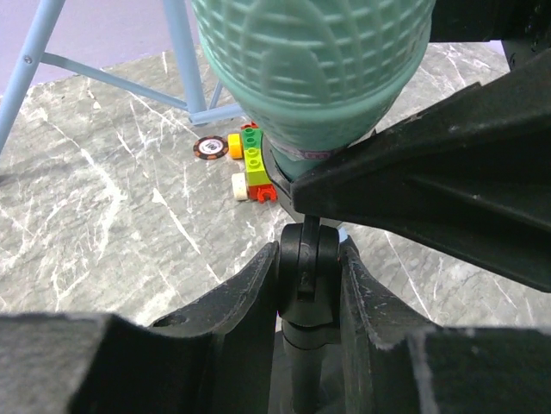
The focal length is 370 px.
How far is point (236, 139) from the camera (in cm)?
40.6
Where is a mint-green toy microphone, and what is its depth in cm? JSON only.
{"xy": [313, 59], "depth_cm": 6.2}
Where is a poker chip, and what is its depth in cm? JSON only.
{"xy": [210, 147], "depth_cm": 42.7}
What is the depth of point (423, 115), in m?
0.08
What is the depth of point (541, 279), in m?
0.10
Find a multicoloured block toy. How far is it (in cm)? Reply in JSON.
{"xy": [253, 187], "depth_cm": 35.8}
